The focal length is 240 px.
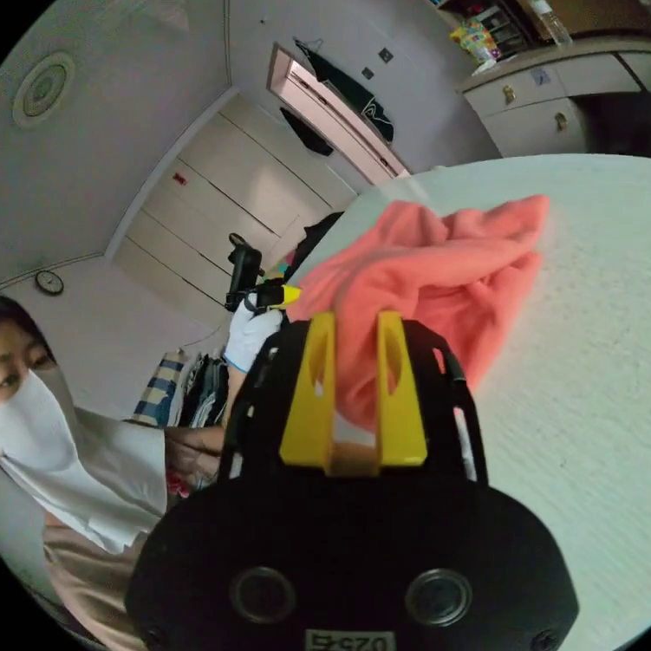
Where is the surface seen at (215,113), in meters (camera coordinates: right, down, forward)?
(-1.737, -3.005, 2.572)

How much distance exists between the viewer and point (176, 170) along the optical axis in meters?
2.765

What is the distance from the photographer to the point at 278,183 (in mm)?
3236

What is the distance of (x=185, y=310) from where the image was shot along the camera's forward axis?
354.6 cm

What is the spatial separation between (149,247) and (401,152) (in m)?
3.619

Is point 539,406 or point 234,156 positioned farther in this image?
point 234,156

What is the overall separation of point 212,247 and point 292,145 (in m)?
1.921

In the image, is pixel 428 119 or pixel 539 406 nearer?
pixel 539 406

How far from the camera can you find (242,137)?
2.819m

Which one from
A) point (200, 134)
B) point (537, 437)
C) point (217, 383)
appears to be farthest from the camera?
point (200, 134)

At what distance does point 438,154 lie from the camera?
169.3 cm

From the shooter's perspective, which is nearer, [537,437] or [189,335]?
[537,437]

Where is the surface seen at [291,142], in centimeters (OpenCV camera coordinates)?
(-58.5, -267.7, 301.1)

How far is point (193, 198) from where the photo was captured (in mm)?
2997

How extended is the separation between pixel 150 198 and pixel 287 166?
83.16 inches

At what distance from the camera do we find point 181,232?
10.262 feet

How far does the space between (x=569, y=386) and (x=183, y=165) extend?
4182 mm

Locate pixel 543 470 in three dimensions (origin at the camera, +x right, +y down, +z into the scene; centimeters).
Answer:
(12.7, 9.1, 9.3)

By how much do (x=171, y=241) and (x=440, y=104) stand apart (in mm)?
3685

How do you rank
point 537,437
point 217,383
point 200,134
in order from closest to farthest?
point 537,437 → point 217,383 → point 200,134

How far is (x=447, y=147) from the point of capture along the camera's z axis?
1.540m

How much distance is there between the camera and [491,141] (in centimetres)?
116.3
